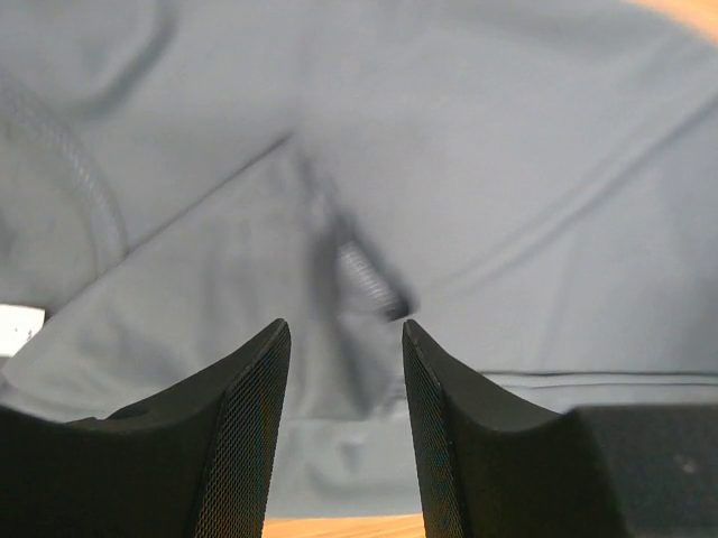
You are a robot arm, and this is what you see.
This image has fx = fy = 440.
Let me know the depth of the surface at (614, 24). Give it in cm.
=> 24.7 cm
Quick one: depth of the surface at (144, 330) in cm?
=> 20.7 cm
What distance is the surface at (403, 456) from the camera at in cm?
=> 27.8 cm
quick check: the surface at (186, 350) or the surface at (54, 200) closer to cam?
=> the surface at (54, 200)
